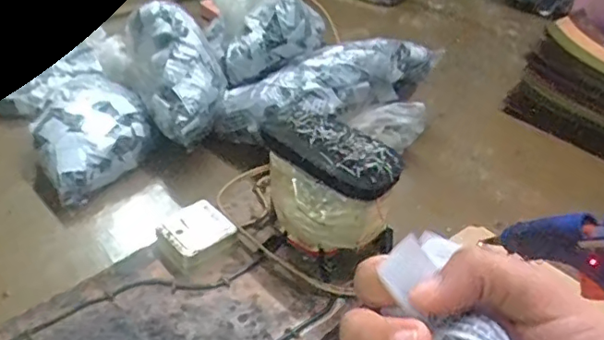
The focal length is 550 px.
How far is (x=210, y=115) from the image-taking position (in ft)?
1.76

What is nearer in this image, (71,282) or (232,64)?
(71,282)

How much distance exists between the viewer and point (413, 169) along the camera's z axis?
563mm

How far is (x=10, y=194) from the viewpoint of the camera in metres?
0.51

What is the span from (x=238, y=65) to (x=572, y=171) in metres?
0.38

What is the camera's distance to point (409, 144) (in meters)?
0.56

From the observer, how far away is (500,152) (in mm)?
645

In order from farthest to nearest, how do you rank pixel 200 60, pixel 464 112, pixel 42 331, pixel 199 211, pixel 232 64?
pixel 464 112
pixel 232 64
pixel 200 60
pixel 199 211
pixel 42 331

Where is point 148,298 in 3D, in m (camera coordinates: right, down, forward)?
(-0.106, 0.089, 0.380)

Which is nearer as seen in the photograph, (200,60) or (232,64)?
(200,60)

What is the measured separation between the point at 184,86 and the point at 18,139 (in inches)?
7.92

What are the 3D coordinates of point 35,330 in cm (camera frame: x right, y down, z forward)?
(-17.2, 10.3, 35.5)

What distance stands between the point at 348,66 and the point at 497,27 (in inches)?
22.84

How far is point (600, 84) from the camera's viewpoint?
1.905 feet

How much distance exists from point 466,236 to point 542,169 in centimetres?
19.2

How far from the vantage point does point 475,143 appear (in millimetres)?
656

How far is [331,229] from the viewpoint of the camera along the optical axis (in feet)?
1.22

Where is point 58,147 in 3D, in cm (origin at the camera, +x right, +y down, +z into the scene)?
(-21.9, -2.0, 49.5)

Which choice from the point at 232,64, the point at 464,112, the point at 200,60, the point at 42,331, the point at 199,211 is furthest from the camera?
the point at 464,112

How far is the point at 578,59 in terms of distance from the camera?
1.953 ft

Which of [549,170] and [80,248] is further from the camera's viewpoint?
[549,170]

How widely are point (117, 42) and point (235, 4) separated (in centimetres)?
13.3

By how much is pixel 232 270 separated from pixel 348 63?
234 millimetres
